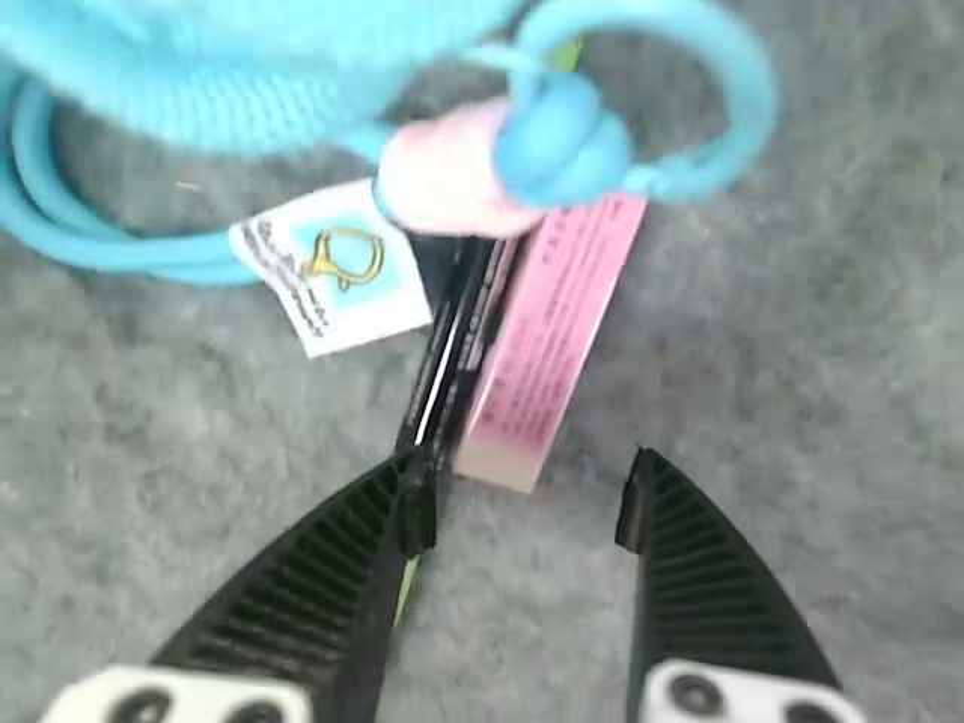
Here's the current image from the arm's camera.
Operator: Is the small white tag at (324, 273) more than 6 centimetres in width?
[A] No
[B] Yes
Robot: [A] No
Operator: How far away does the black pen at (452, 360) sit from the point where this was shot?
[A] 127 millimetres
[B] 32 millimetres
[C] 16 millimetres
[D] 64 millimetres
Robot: [A] 127 millimetres
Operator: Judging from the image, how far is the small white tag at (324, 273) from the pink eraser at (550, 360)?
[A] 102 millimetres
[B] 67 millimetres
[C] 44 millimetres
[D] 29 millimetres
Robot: [C] 44 millimetres
